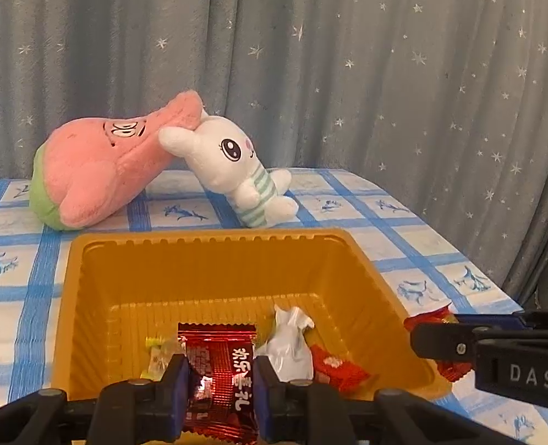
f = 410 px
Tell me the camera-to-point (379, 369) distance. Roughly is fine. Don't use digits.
thirty-three centimetres
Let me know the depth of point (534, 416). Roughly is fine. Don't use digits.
thirty-one centimetres
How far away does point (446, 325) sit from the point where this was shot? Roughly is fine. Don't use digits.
nineteen centimetres
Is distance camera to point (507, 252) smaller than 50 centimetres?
no
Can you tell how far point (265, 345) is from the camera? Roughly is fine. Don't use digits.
thirty-two centimetres
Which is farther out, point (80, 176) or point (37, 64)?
point (37, 64)
